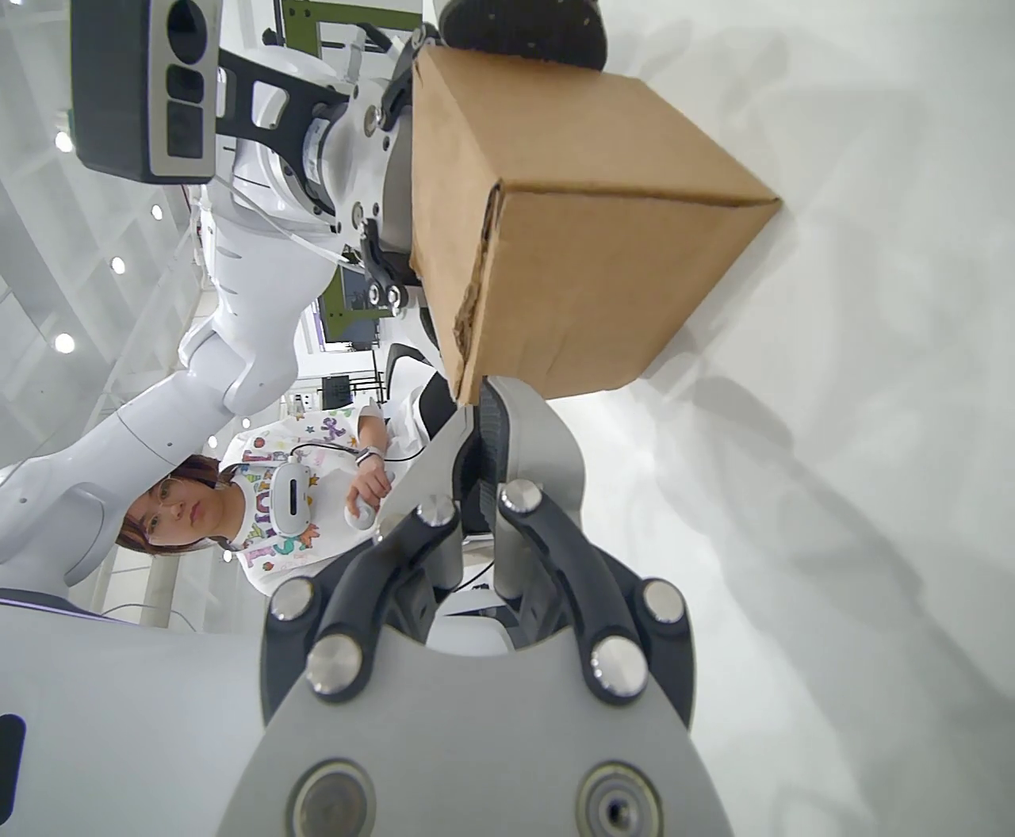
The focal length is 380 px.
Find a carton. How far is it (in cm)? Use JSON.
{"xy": [576, 216], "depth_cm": 9.0}
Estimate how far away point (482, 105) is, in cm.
9.7
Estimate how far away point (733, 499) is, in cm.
14.1
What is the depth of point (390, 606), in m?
0.07
